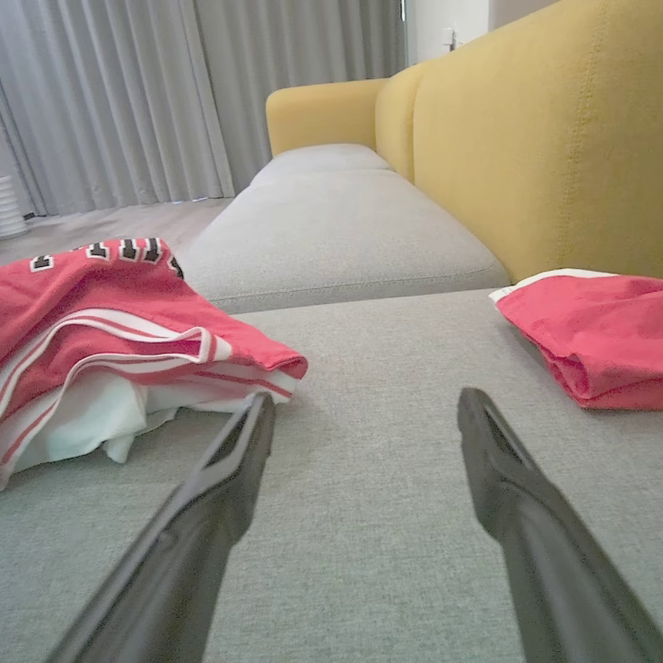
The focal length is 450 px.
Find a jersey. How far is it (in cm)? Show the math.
Location: (74, 349)
Endpoints: (43, 256), (97, 448)
Size in the image = √((97 - 43)² + (448 - 256)²) = 199 px
Physical size ≈ 12.0 cm
Distance from the camera = focal length · physical size / size in the image = 450 · 12.0 / 199 = 27.1 cm
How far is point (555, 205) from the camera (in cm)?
59.1
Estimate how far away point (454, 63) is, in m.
1.034
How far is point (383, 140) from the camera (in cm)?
213.9
